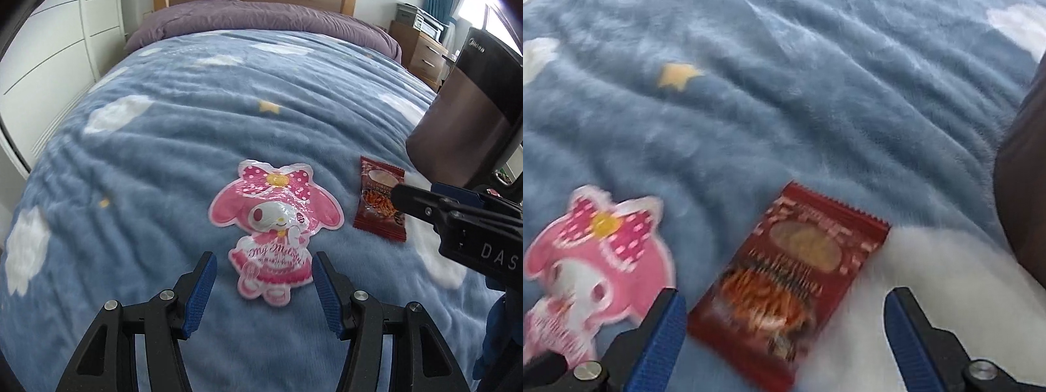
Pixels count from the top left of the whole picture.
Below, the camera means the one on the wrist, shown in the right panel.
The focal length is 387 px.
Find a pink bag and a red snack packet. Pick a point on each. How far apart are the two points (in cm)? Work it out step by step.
Pink bag: at (596, 269), depth ~ 17.7 cm
Red snack packet: at (790, 288), depth ~ 15.9 cm
Offset across the image ~ 9.8 cm
Depth offset = 17.7 - 15.9 = 1.8 cm
Straight-line distance = sqrt(offset across the image**2 + depth offset**2) = sqrt(9.8**2 + 1.8**2) = 10.0 cm
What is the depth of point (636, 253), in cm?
18.2
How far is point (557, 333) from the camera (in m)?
0.162
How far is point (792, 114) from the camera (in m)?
0.220
